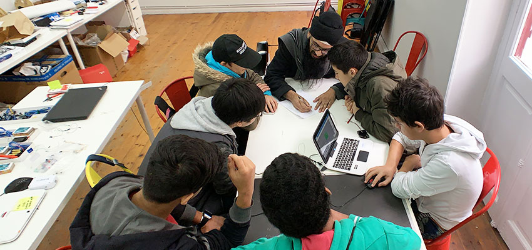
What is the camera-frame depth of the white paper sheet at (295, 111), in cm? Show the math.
Edges: (279, 103), (315, 103)
Actual size parallel to the image plane ≈ 22.9 cm
Size in pixels = 315 - 279 = 36 px
Focal length ≈ 300 px
Depth = focal length × actual size / size in pixels = 300 × 22.9 / 36 = 190.8 cm
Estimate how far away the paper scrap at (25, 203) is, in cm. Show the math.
Edges: (14, 205), (38, 202)
Actual size parallel to the image plane ≈ 10.3 cm
Size in pixels = √((38 - 14)² + (205 - 202)²) = 24 px
Depth = focal length × actual size / size in pixels = 300 × 10.3 / 24 = 128.8 cm
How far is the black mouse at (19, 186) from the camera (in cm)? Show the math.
Edges: (3, 193), (32, 178)
Actual size parallel to the image plane ≈ 15.0 cm
Size in pixels = √((32 - 3)² + (193 - 178)²) = 33 px
Depth = focal length × actual size / size in pixels = 300 × 15.0 / 33 = 136.4 cm
